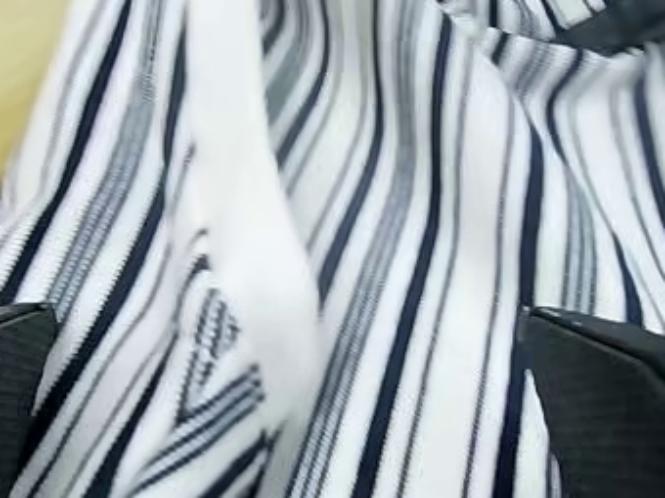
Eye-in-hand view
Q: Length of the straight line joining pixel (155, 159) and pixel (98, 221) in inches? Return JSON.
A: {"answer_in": 0.7}
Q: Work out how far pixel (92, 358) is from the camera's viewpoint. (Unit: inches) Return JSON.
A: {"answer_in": 3.9}
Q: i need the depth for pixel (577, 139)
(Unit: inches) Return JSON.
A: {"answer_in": 6.0}
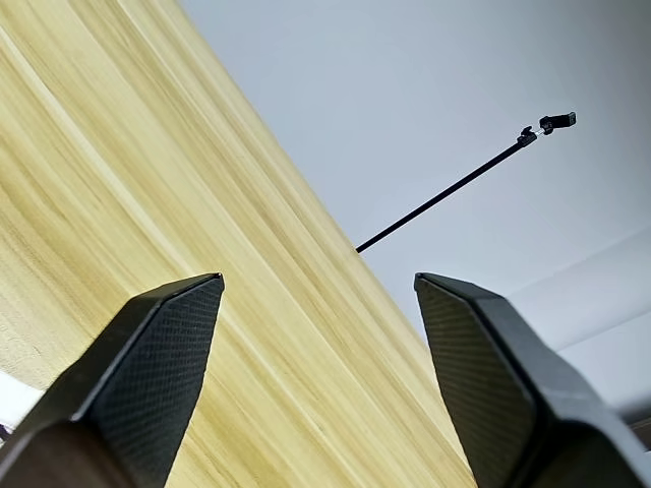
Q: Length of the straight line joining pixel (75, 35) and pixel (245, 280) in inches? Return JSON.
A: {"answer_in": 14.0}
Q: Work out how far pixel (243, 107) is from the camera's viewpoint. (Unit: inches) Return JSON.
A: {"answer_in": 25.9}
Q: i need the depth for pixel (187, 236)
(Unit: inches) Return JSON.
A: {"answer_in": 13.1}
